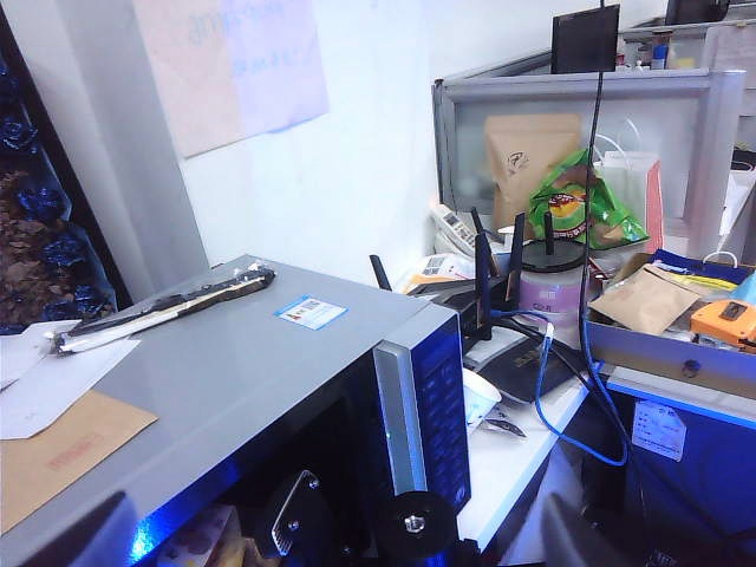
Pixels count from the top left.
Operator: Is the brown envelope seen at 43,463 positioned to the left or right of the gripper in this frame?
[A] right
[B] left
Robot: B
Operator: what's the forward distance to the brown envelope seen at 43,463 from the fingertips along the tool axis
[A] 10.7 cm
[B] 35.5 cm
[C] 19.5 cm
Robot: C
